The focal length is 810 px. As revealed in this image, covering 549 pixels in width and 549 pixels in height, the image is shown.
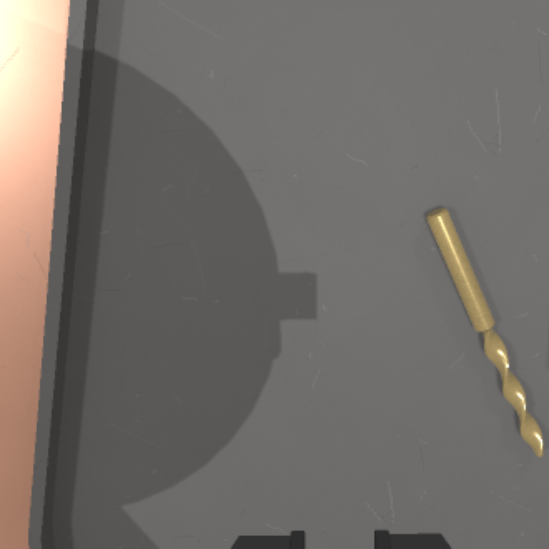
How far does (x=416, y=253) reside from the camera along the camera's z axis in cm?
20.2

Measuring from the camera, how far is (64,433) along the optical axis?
8.79 inches

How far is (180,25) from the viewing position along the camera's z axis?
19.0 centimetres

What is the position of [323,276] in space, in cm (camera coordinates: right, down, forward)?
(1.3, 0.1, 20.6)

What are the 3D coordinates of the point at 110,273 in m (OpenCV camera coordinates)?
(-0.041, 0.000, 0.208)

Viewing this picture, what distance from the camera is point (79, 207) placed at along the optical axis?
0.203m

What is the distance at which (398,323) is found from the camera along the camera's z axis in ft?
0.683

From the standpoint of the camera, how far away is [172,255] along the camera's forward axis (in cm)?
20.6

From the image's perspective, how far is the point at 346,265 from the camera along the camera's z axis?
204 mm

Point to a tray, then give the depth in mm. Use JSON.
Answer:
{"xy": [328, 286], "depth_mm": 206}

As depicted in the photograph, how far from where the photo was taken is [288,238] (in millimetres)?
203
